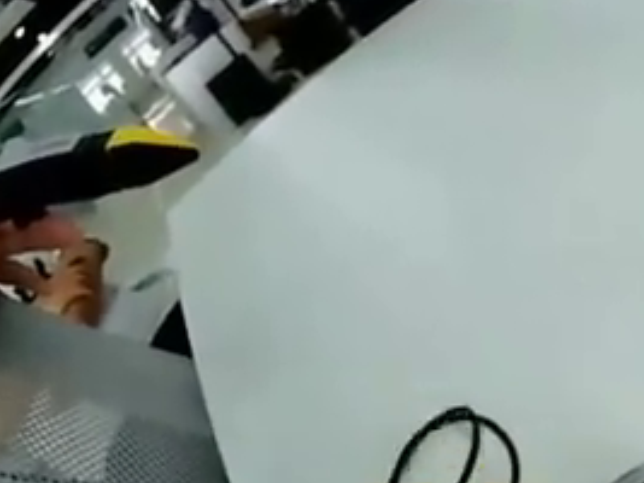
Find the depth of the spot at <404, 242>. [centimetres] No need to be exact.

24 centimetres

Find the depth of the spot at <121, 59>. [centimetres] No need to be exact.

446 centimetres

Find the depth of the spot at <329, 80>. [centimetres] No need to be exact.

53 centimetres

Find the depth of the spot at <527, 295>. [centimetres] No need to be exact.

17 centimetres

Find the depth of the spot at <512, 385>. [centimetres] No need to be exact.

15 centimetres

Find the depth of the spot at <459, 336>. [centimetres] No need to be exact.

18 centimetres

